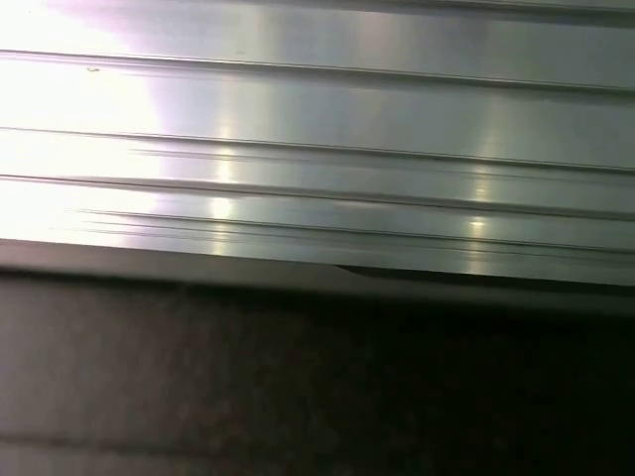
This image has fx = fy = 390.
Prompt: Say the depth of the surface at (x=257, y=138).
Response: About 20.0 cm from the camera.

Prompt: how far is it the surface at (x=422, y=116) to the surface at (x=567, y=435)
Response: It's about 15.4 cm.

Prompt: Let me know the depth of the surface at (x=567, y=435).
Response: The surface at (x=567, y=435) sits about 15.7 cm away.

